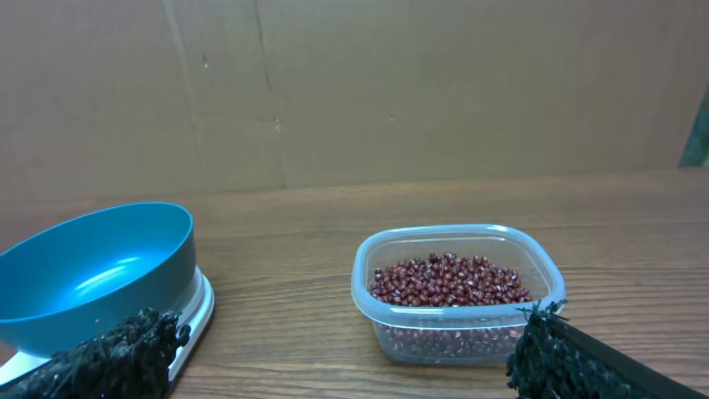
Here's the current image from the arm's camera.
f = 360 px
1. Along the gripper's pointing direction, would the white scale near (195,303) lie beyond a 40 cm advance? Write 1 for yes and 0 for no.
0
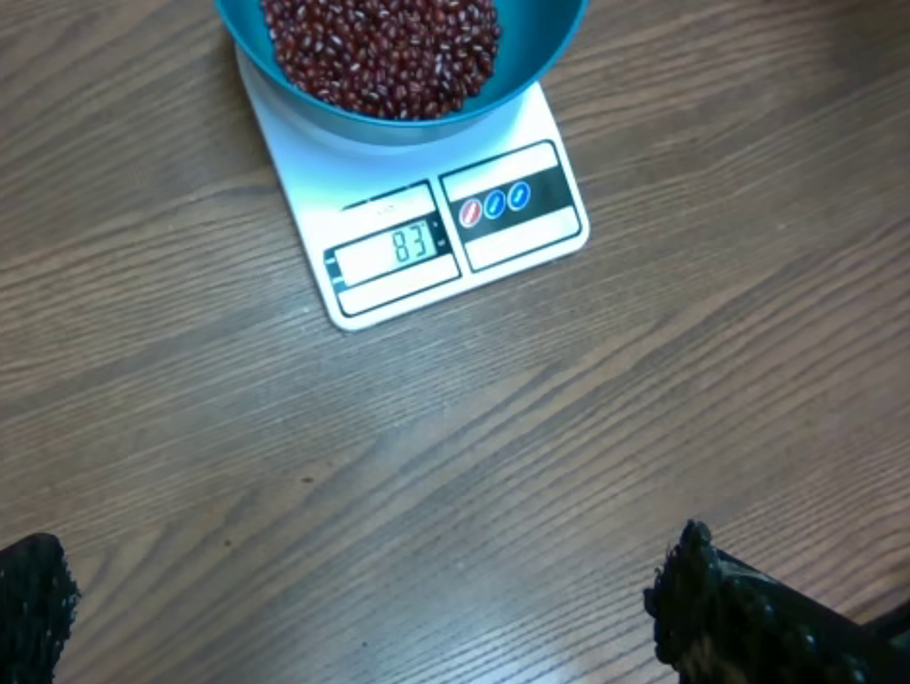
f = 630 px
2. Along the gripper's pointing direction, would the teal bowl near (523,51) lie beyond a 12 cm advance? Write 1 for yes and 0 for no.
1
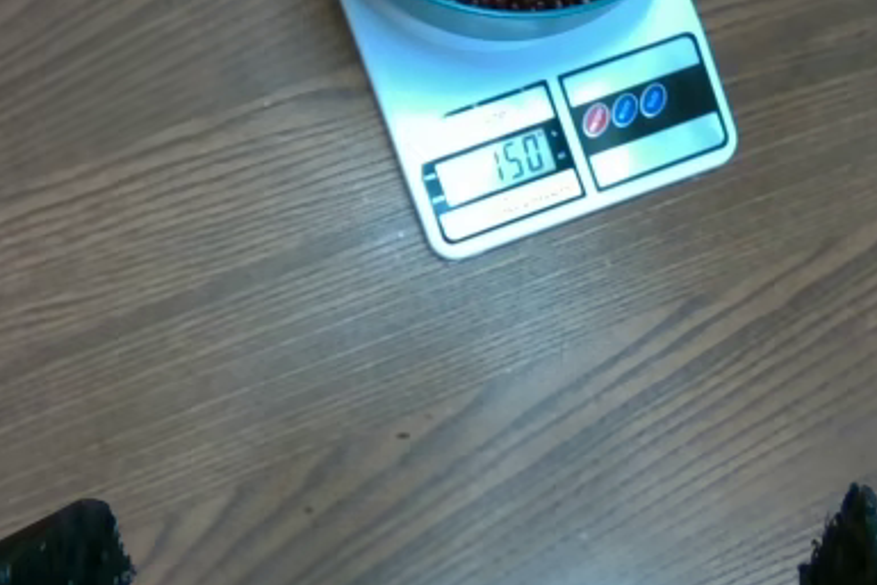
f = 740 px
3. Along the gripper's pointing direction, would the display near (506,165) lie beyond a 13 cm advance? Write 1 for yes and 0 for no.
1
